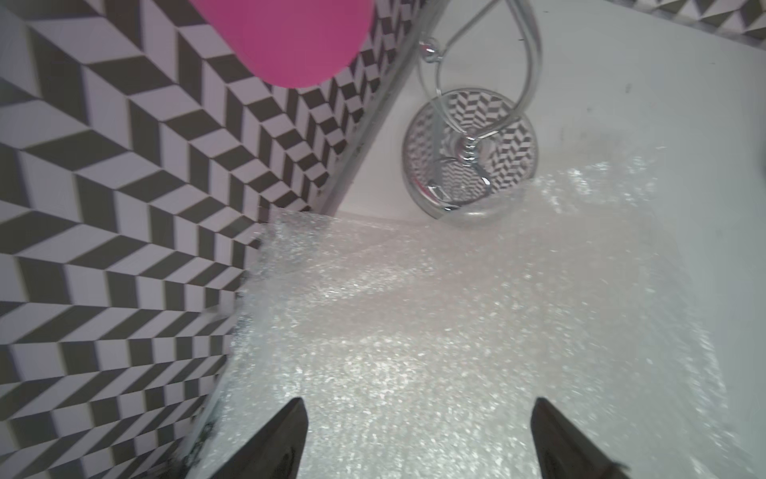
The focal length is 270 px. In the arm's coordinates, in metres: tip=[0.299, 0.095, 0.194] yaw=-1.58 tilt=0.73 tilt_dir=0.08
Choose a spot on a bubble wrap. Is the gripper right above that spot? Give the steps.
Bubble wrap: at (419, 328)
Where the gripper would land: (406, 348)
Error right in the picture ≈ 0.013 m
Error up in the picture ≈ 0.018 m
Picture right, in the arm's axes = (cos(yaw), sin(yaw)) = (cos(-1.58), sin(-1.58)) = (-0.009, -1.000)
Picture up, in the arm's axes = (-sin(yaw), cos(yaw)) = (1.000, -0.009)
Move = error right · picture right + error up · picture up = 0.013 · (-0.009, -1.000) + 0.018 · (1.000, -0.009) = (0.018, -0.013) m
New position = tip + move = (0.299, 0.095) + (0.018, -0.013) = (0.317, 0.082) m
Distance to move = √(0.018² + (-0.013)²) = 0.022 m
Lined up (within 0.02 m)? 0.022 ≥ 0.02, so no
